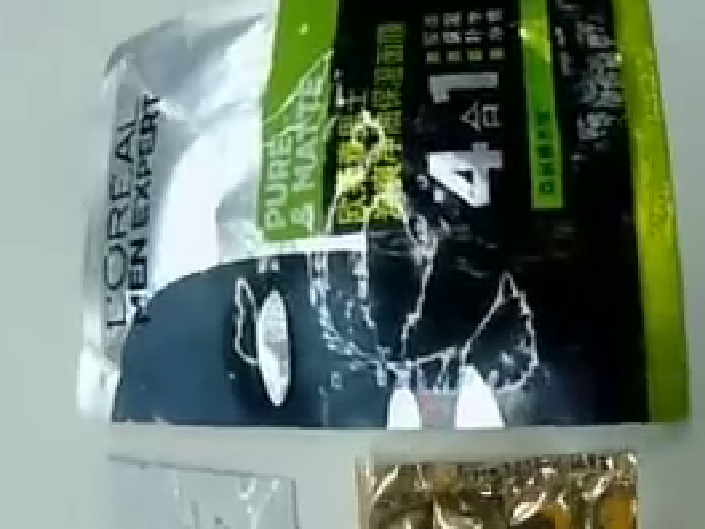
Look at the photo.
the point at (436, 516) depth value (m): 0.100
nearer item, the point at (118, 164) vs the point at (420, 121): point at (420, 121)
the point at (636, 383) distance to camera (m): 0.102
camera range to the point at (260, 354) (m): 0.131
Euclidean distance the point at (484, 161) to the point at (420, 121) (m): 0.018
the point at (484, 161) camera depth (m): 0.118
